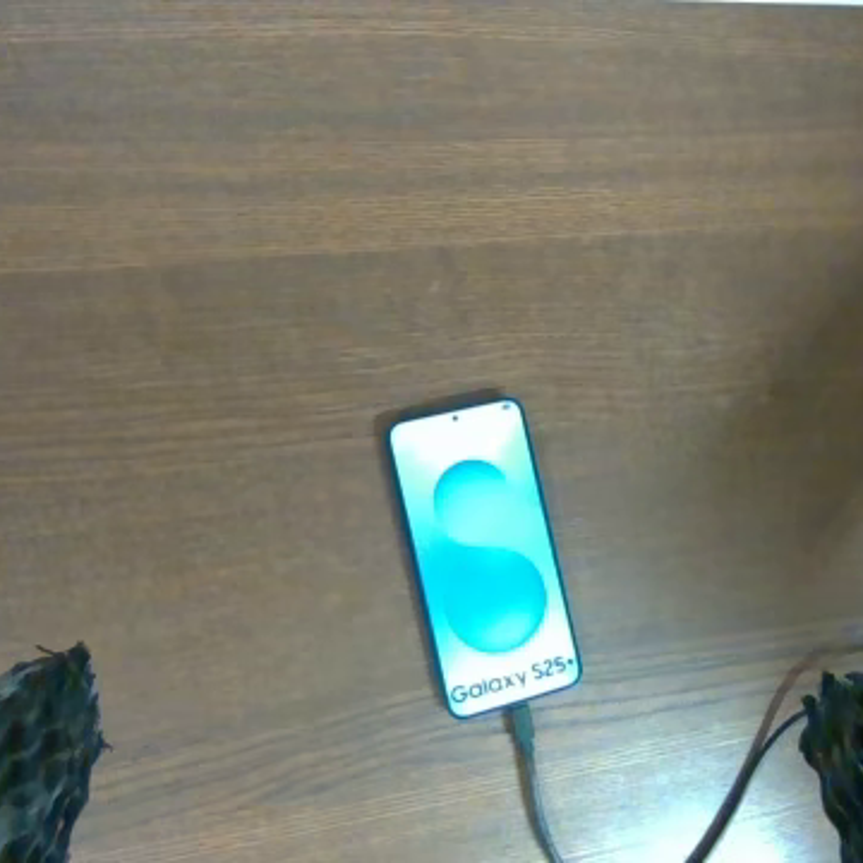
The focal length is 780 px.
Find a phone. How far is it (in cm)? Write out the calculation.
Position in the image: (463, 466)
Opposite edges: (452, 411), (517, 701)
Size in the image = √((517 - 452)² + (701 - 411)²) = 297 px
Physical size ≈ 15.6 cm
Distance = focal length × physical size / size in the image = 780 × 15.6 / 297 = 41.0 cm
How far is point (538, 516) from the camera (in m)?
0.419
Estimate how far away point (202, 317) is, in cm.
39.9
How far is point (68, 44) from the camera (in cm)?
39.6
